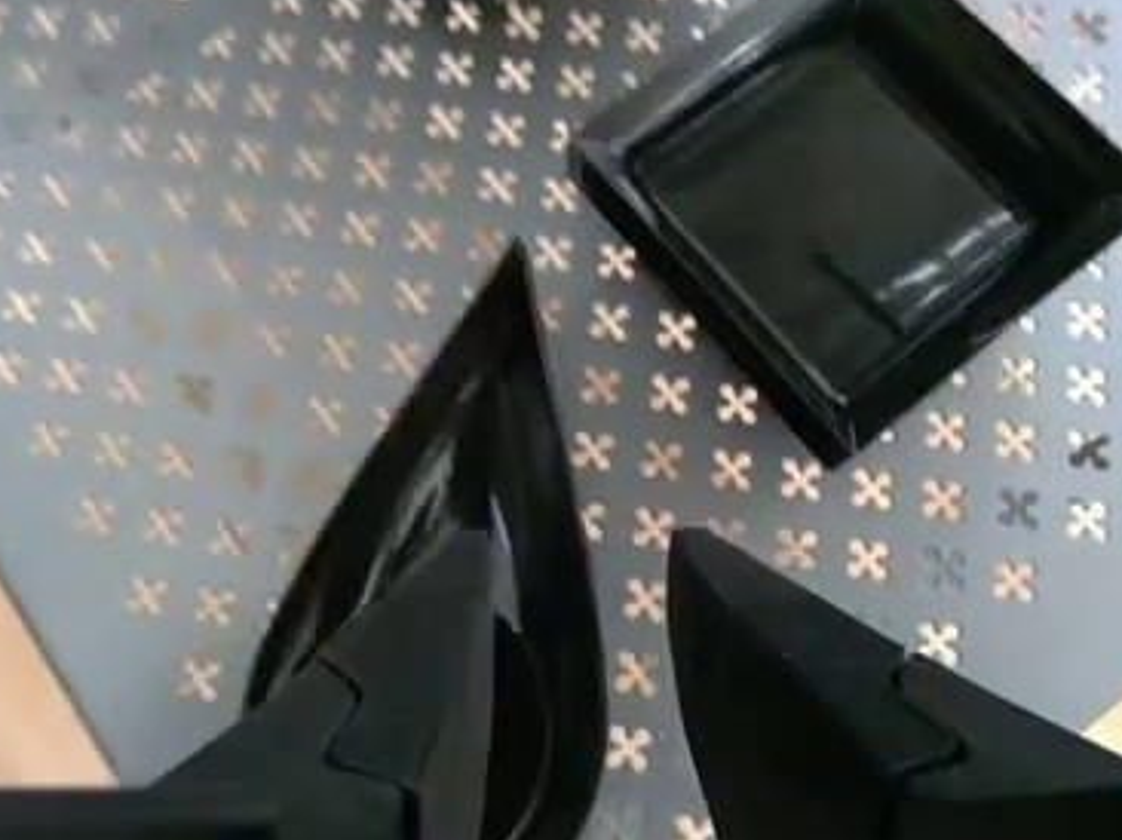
- Looking at this image, is the small square plate at (875, 176) too wide for a gripper whose fingers open to 5 inches?
A: Yes
B: No
- B
- Versus the black teardrop plate at (449, 495), is the small square plate at (875, 176) further right or further left in the image?
A: right
B: left
- A
- Which direction on screen, down or up, brings the small square plate at (875, 176) to the black teardrop plate at (449, 495)?
A: up
B: down
- B
